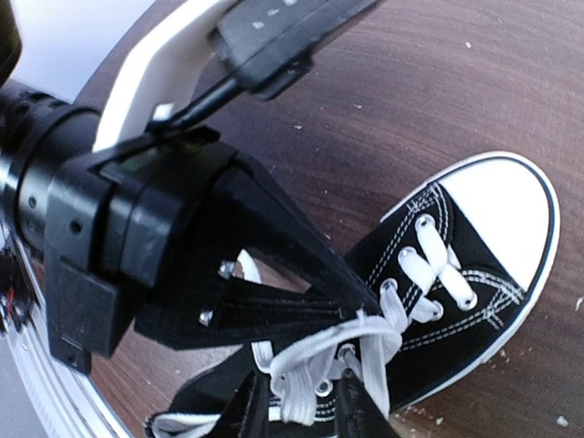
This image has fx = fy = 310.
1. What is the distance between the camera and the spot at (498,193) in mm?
125 mm.
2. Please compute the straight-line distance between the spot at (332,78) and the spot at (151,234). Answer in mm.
219 mm.
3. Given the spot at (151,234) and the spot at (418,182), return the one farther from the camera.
The spot at (418,182).
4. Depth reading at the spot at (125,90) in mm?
69 mm.
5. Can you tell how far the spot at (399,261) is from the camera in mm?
134 mm.
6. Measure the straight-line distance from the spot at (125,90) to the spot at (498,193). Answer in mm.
153 mm.
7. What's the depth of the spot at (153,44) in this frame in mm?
66 mm.
